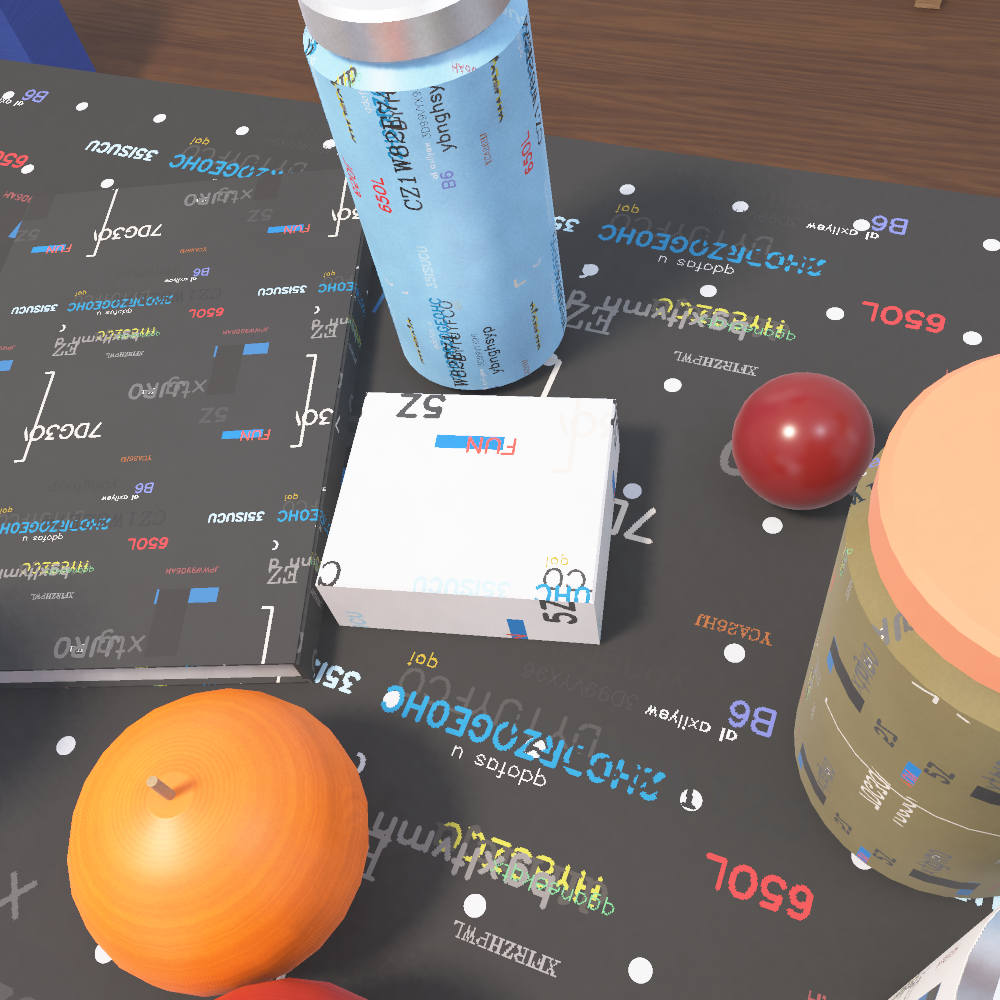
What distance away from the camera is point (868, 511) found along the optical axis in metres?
0.202

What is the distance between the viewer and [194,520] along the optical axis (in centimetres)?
34.9

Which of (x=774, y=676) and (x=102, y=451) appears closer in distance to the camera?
(x=774, y=676)

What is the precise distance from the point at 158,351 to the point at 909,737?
0.301m

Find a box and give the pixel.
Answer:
(475, 516)

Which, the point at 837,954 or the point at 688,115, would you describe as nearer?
the point at 837,954

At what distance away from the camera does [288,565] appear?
33.4cm

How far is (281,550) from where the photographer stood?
0.338 m

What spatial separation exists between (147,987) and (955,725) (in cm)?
22.3

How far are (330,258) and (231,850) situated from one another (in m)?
0.246

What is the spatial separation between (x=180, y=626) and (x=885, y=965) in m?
0.222

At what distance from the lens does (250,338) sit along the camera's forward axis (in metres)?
0.392

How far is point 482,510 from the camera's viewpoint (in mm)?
319

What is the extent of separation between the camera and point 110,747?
26.2cm

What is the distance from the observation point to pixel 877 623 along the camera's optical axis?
192 millimetres

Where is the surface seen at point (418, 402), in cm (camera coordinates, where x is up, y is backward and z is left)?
(3.2, -34.6, 2.7)

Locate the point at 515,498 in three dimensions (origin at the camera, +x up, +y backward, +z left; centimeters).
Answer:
(0.0, -32.0, -0.5)

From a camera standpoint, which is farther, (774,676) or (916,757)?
(774,676)
